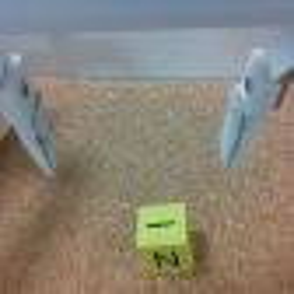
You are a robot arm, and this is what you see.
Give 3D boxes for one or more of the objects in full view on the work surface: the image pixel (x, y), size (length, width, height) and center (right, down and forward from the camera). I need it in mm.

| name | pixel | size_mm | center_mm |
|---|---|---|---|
| yellow cube | [162, 236] | [35, 32, 37] | [14, 66, 260] |

